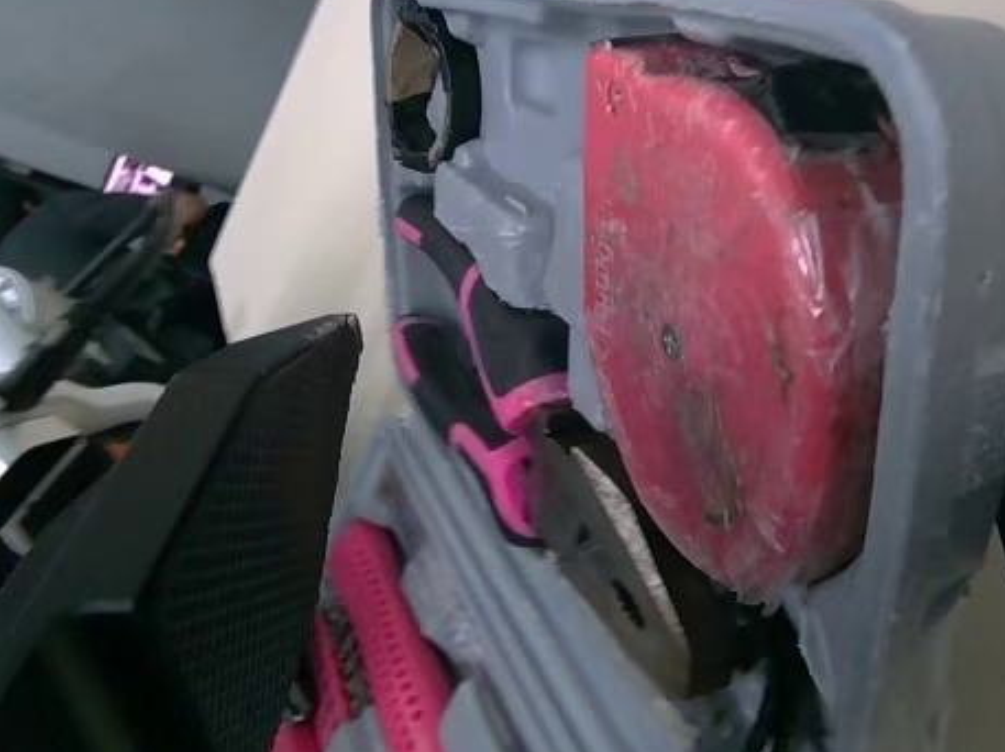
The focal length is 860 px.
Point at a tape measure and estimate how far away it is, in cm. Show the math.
Pixel: (713, 317)
Edges: (737, 590), (744, 62)
Size in pixels = √((744 − 737)² + (590 − 62)²) = 528 px
Physical size ≈ 5.3 cm
Depth = focal length × physical size / size in pixels = 860 × 5.3 / 528 = 8.6 cm
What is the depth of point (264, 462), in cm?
7.2
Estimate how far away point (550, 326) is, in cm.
14.6
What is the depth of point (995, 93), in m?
0.065
